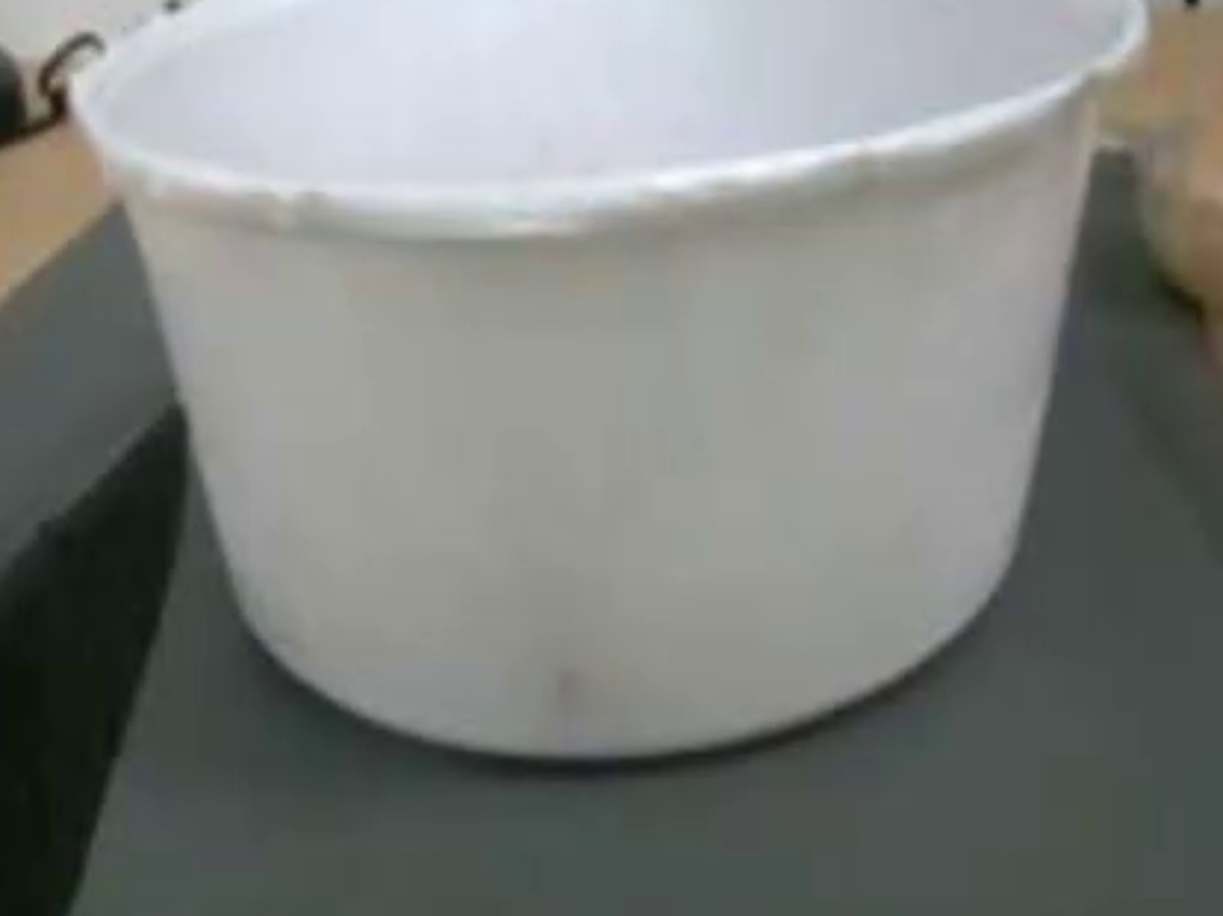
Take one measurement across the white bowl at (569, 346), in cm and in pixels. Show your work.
Actual size ≈ 17.6 cm
Edge pixels: (172, 365), (1061, 323)
Size in the image = √((1061 - 172)² + (365 - 323)²) = 890 px
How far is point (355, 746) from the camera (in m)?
0.29
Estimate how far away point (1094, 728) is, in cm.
28.2
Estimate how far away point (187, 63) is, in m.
0.35
